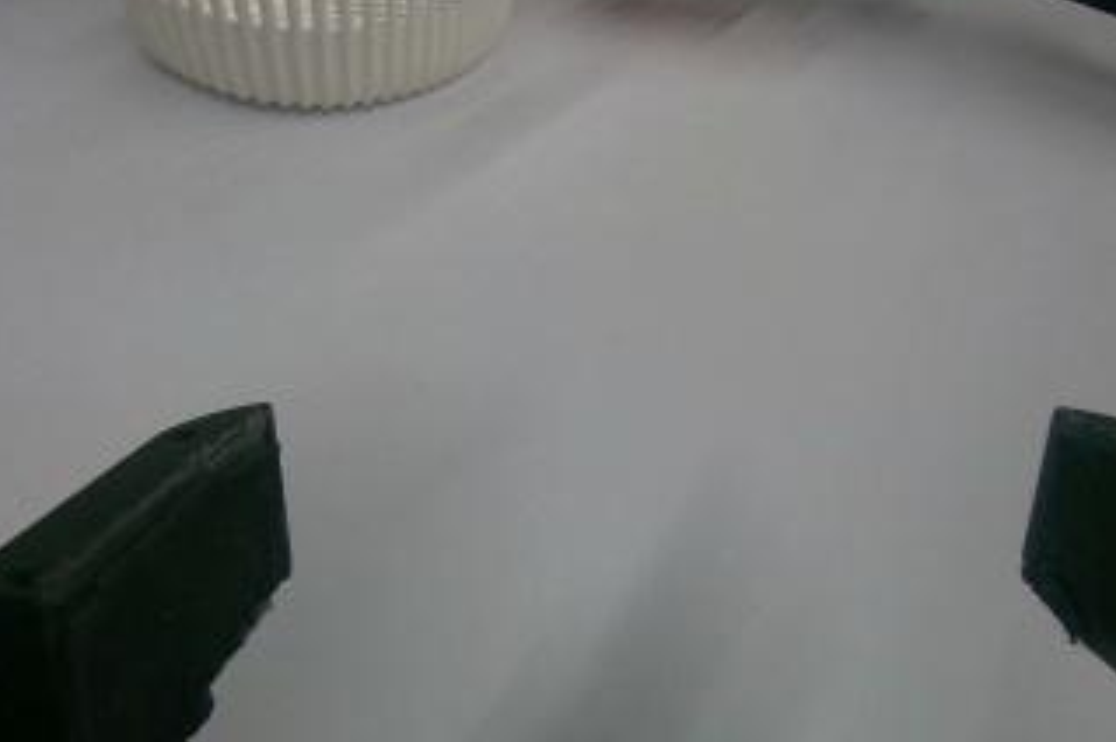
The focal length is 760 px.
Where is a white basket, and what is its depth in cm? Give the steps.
Position in the image: (355, 40)
Edge pixels: (141, 35), (498, 35)
Apparent span = 498 − 141 = 357 px
True span ≈ 12.7 cm
Depth = focal length × true span / apparent span = 760 × 12.7 / 357 = 27.0 cm
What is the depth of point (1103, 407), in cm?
23.7
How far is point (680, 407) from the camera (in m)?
0.21
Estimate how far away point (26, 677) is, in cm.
5.4
